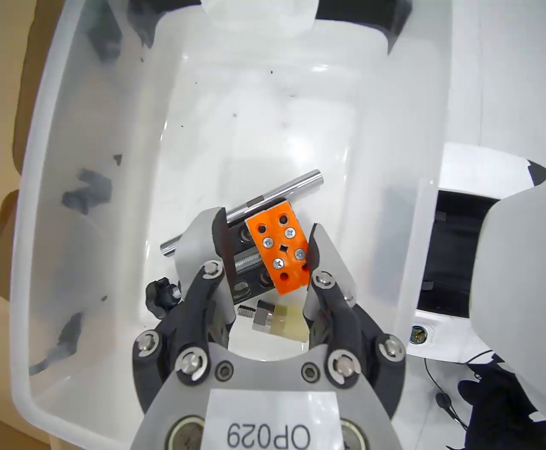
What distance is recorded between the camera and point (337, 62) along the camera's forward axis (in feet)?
0.586

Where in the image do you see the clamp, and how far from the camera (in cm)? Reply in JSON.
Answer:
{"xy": [280, 249], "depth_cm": 13.2}

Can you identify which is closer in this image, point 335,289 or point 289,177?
point 335,289

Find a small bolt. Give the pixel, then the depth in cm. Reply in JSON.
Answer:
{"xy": [264, 317], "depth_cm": 17.6}

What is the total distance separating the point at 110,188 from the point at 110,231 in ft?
0.120

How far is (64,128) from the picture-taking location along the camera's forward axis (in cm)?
11.3

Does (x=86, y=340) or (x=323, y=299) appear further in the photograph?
(x=86, y=340)

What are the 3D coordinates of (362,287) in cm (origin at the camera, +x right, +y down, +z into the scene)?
(8.8, 5.2, 18.0)

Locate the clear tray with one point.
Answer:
(38, 170)

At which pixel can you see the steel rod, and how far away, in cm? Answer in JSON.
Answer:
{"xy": [298, 186], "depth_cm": 17.5}

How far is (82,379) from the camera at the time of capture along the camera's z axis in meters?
0.166

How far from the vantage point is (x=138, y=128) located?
0.173 meters

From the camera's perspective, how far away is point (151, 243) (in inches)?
7.45

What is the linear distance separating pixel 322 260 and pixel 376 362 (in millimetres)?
46

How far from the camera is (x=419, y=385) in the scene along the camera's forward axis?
0.741 m

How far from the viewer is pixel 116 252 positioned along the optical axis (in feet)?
0.588

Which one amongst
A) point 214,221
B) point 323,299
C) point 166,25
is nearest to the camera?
point 323,299

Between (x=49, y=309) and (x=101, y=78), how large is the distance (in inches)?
6.28

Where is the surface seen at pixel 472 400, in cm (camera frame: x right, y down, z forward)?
(76.3, 62.7, 64.7)

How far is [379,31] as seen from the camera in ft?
0.430

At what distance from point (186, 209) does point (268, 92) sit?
0.129 meters
